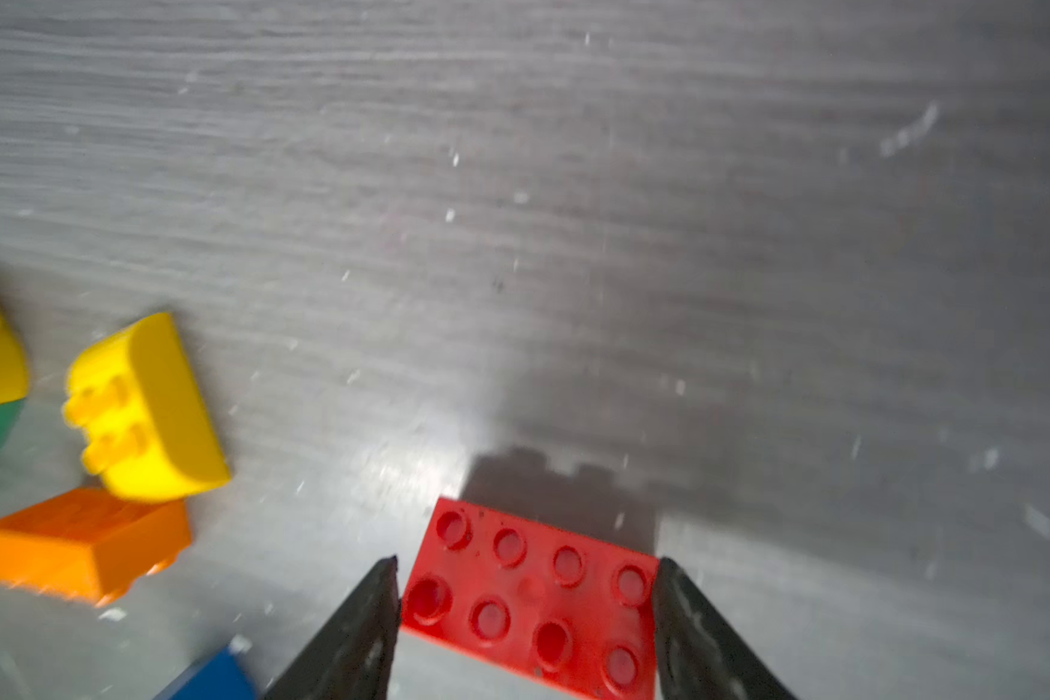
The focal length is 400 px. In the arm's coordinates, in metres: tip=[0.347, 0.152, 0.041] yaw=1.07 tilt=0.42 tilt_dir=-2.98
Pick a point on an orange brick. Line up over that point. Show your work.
Orange brick: at (74, 547)
Spot straight below the gripper: (546, 549)
Offset right in the image ≈ -0.160 m
Offset up in the image ≈ -0.019 m
Image right, in the arm's axes = (cos(yaw), sin(yaw)) = (cos(1.07), sin(1.07)) = (0.480, 0.877)
Image up, in the arm's axes = (-sin(yaw), cos(yaw)) = (-0.877, 0.480)
Move = offset right · image right + offset up · image up = -0.160 · (0.480, 0.877) + (-0.019) · (-0.877, 0.480) = (-0.060, -0.149) m
Goal = tip + move = (0.347, 0.152) + (-0.060, -0.149) = (0.287, 0.003) m
Length of the move = √((-0.060)² + (-0.149)²) = 0.161 m
Lined up to begin with (within 0.02 m)? 0.161 ≥ 0.02, so no
